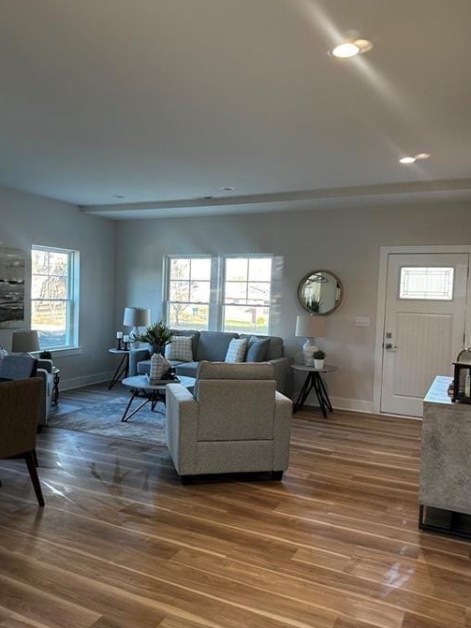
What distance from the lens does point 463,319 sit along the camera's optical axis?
18.2 feet

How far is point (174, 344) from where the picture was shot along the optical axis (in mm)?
6662

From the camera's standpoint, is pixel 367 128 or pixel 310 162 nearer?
pixel 367 128

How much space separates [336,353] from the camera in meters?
6.26

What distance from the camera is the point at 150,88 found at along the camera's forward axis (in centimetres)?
291

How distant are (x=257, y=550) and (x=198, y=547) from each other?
0.34 m

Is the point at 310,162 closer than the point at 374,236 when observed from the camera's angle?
Yes

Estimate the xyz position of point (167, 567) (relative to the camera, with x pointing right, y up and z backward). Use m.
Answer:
(-0.37, -1.36, -2.45)

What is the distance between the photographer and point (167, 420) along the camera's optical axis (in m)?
4.09

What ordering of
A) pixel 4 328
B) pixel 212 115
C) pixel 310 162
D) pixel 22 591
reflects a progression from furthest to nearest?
pixel 4 328 > pixel 310 162 > pixel 212 115 > pixel 22 591

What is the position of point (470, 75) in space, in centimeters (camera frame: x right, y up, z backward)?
(132, 134, -266)

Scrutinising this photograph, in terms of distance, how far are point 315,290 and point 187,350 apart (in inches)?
78.2

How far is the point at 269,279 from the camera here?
6.70 meters

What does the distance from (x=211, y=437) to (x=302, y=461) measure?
1071 millimetres

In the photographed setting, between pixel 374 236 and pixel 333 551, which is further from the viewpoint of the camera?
pixel 374 236

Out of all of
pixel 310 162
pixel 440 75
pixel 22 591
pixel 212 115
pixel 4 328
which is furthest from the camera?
pixel 4 328

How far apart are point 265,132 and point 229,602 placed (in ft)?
10.3

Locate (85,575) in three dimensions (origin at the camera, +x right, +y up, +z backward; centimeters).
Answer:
(-78, -135, -235)

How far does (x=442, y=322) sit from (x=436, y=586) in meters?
3.81

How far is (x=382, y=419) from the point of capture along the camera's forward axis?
19.0 feet

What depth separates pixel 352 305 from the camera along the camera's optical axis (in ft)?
20.2

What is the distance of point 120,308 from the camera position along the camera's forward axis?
7.83 metres

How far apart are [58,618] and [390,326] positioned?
4.96 meters
